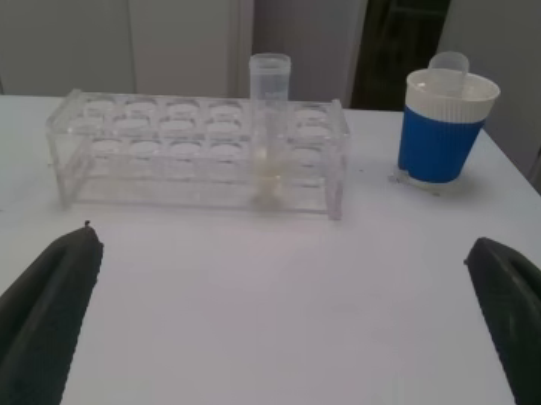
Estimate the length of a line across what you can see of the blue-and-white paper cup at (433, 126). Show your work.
True size ≈ 6.6 cm
Edge pixels: (402, 123), (479, 132)
Size in the image = √((479 − 402)² + (132 − 123)²) = 78 px
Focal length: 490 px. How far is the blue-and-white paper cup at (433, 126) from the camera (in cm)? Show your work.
Depth = focal length × true size / size in the image = 490 × 6.6 / 78 = 41.5 cm
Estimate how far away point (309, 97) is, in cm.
126.4
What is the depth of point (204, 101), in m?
0.429
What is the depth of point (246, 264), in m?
0.364
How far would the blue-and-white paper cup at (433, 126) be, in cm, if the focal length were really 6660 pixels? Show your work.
Depth = focal length × true size / size in the image = 6660 × 6.6 / 78 = 563.5 cm
